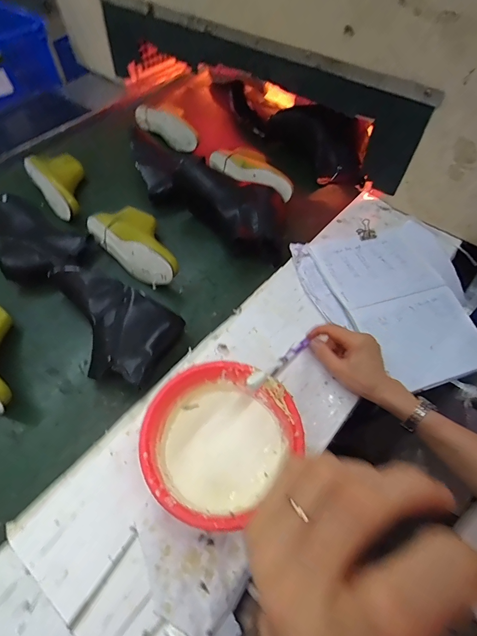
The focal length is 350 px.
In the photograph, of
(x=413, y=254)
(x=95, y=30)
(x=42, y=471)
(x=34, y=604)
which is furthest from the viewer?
(x=95, y=30)

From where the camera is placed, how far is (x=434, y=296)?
0.627 m

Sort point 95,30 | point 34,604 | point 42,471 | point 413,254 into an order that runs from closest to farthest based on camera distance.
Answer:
point 34,604 < point 42,471 < point 413,254 < point 95,30

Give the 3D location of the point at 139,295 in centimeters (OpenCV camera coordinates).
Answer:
(-16.4, -3.6, 58.5)

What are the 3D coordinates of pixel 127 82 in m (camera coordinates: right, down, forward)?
(-0.339, -0.718, 1.080)

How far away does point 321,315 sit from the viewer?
0.596m

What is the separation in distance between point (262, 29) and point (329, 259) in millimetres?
564

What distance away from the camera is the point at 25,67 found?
1096mm

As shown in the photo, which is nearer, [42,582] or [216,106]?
[42,582]

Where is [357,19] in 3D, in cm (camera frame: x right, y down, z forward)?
(19.3, -48.1, 57.6)

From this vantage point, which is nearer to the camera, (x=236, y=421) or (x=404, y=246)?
(x=236, y=421)

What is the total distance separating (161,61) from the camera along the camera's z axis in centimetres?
109.5

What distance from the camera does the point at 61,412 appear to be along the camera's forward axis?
1.779 ft

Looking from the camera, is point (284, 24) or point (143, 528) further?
point (284, 24)

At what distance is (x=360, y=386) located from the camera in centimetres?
50.3

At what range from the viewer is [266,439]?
1.560 ft

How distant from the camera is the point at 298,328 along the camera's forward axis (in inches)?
22.90

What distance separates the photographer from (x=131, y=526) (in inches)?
16.84

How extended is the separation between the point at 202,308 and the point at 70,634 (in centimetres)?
46.6

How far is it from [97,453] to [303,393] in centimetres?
29.9

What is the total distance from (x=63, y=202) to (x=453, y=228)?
0.805 meters

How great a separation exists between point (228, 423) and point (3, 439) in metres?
0.341

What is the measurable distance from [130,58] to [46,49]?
0.265 m
